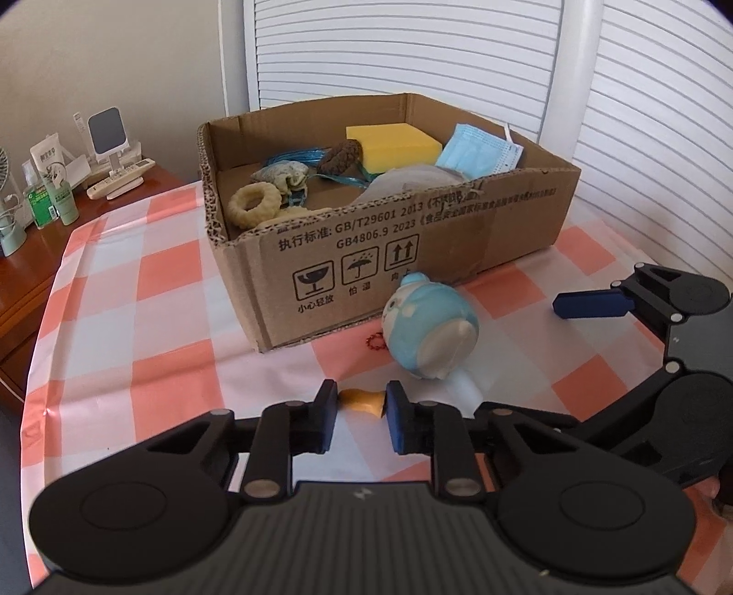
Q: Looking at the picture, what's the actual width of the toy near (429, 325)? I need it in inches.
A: 1.8
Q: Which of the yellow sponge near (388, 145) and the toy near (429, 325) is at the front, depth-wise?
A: toy
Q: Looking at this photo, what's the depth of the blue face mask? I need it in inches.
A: 9.2
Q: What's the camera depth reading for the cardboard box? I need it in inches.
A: 6.0
